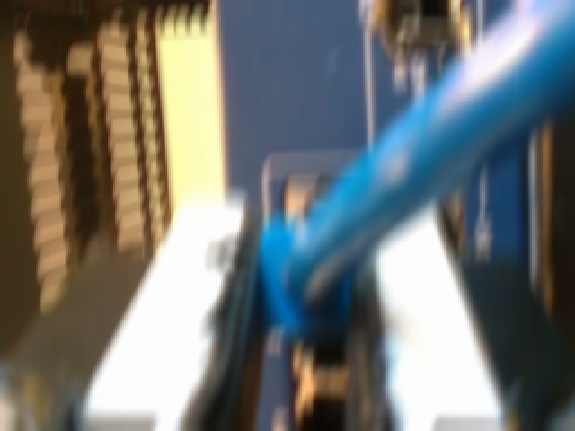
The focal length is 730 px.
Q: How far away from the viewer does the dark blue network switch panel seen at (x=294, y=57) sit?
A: About 10.7 cm.
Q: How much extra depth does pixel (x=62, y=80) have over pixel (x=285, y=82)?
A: About 27.5 cm.
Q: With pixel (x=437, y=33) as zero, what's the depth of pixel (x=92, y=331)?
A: About -2.6 cm.
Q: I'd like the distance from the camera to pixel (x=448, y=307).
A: About 7.8 cm.
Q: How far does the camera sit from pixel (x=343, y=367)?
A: About 11.1 cm.
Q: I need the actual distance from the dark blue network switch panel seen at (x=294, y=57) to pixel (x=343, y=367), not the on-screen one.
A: About 4.7 cm.
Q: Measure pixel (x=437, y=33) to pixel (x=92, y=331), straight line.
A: About 6.1 cm.
